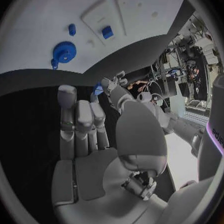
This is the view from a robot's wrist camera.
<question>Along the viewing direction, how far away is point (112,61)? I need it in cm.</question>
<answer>around 30.4 cm</answer>
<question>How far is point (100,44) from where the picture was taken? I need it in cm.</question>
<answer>around 15.9 cm</answer>
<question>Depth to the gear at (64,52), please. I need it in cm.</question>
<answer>around 11.0 cm</answer>
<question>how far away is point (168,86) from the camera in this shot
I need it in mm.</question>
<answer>around 876 mm</answer>
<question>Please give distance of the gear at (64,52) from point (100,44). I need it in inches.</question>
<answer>around 4.1 in</answer>
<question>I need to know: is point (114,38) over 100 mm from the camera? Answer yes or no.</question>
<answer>yes</answer>
